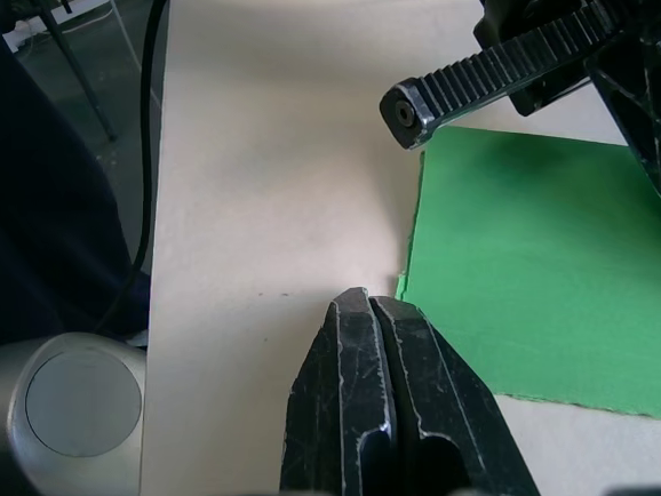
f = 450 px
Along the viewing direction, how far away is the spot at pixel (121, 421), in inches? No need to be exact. 10 in
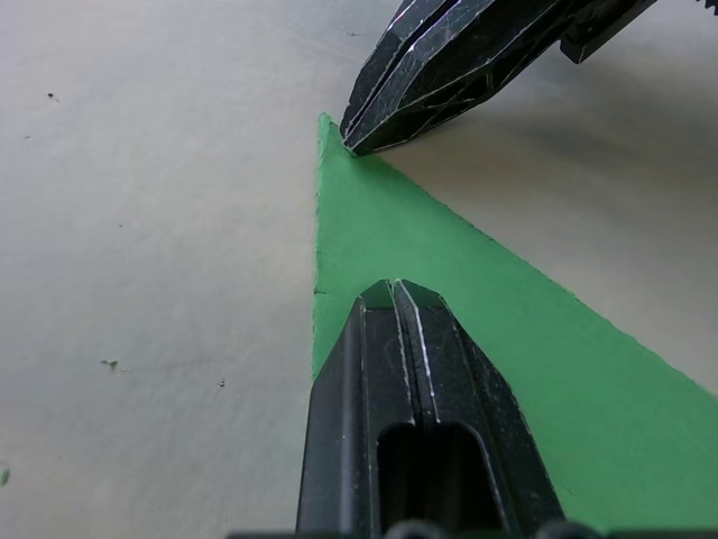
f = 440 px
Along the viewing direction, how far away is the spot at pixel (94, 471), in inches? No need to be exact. 3 in
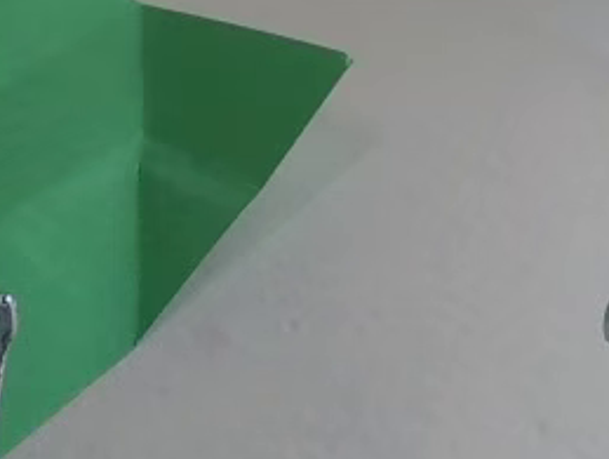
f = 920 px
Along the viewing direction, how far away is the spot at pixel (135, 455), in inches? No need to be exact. 6 in
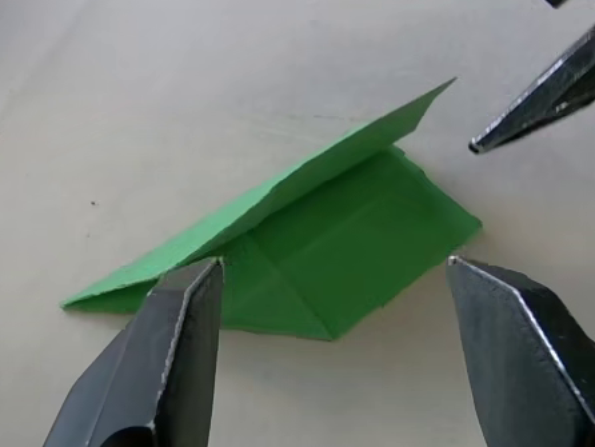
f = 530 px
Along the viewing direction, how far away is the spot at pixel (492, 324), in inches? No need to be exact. 3 in
